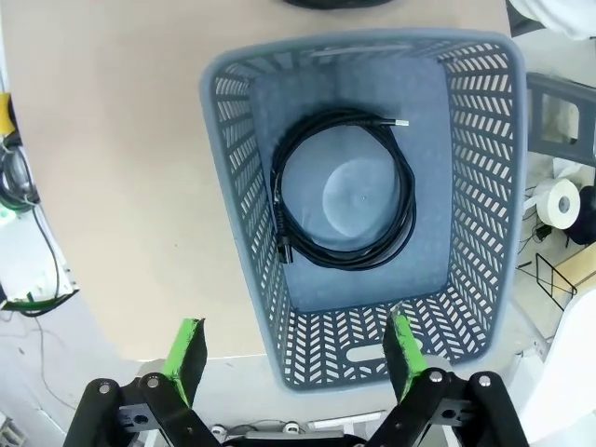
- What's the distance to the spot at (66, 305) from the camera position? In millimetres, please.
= 1489
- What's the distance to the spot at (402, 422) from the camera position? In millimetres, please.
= 82
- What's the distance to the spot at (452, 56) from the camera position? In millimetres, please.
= 254
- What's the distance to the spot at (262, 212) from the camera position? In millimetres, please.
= 309
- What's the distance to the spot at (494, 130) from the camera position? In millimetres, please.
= 235
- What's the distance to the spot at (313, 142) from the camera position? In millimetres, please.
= 326
